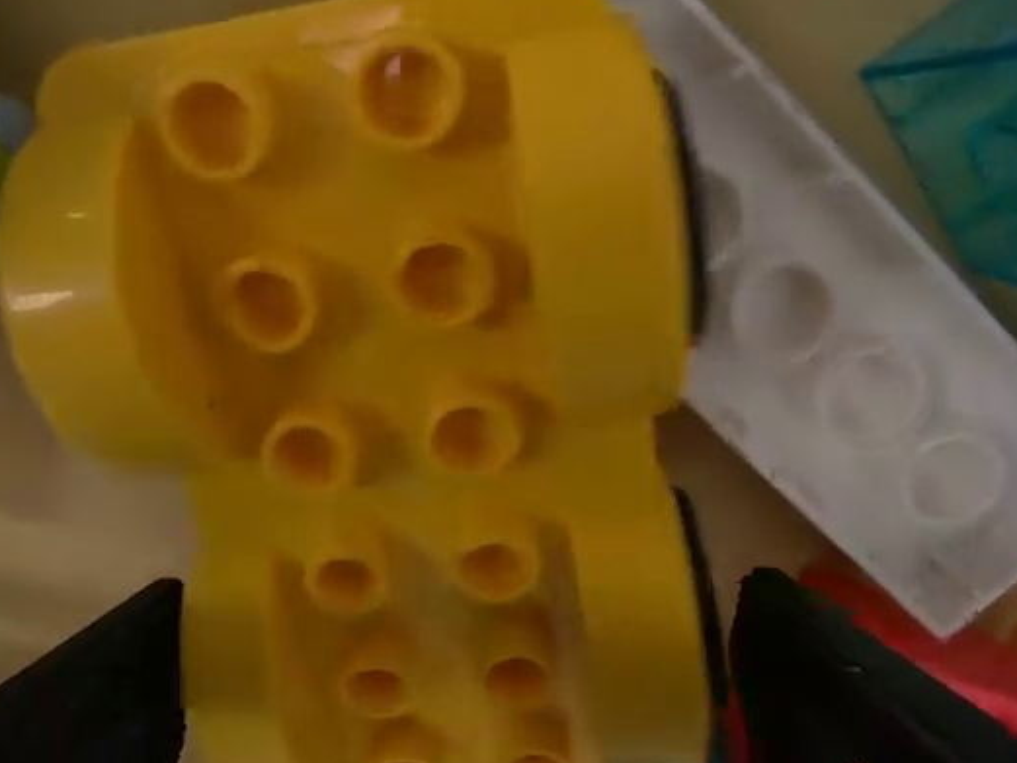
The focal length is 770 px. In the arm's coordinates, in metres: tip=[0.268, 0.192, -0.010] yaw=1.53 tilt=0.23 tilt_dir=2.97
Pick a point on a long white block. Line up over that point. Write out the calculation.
Long white block: at (838, 315)
Going straight down, the gripper lands at: (467, 617)
Gap right in the picture ≈ 0.047 m
Gap up in the picture ≈ 0.037 m
Picture right, in the arm's axes = (cos(yaw), sin(yaw)) = (cos(1.53), sin(1.53)) = (0.041, 0.999)
Picture up, in the arm's axes = (-sin(yaw), cos(yaw)) = (-0.999, 0.041)
Move = gap right × picture right + gap up × picture up = 0.047 × (0.041, 0.999) + 0.037 × (-0.999, 0.041) = (-0.035, 0.048) m
Goal = tip + move = (0.268, 0.192) + (-0.035, 0.048) = (0.233, 0.240) m
Distance to move = √((-0.035)² + 0.048²) = 0.059 m
Lined up to begin with (within 0.02 m)? 0.059 ≥ 0.02, so no
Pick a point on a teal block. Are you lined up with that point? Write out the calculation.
Teal block: at (994, 120)
Going straight down, the gripper lands at: (467, 617)
Gap right in the picture ≈ 0.062 m
Gap up in the picture ≈ 0.060 m
Picture right, in the arm's axes = (cos(yaw), sin(yaw)) = (cos(1.53), sin(1.53)) = (0.041, 0.999)
Picture up, in the arm's axes = (-sin(yaw), cos(yaw)) = (-0.999, 0.041)
Move = gap right × picture right + gap up × picture up = 0.062 × (0.041, 0.999) + 0.060 × (-0.999, 0.041) = (-0.057, 0.064) m
Goal = tip + move = (0.268, 0.192) + (-0.057, 0.064) = (0.211, 0.256) m
Distance to move = √((-0.057)² + 0.064²) = 0.086 m
Lined up (within 0.02 m)? 0.086 ≥ 0.02, so no
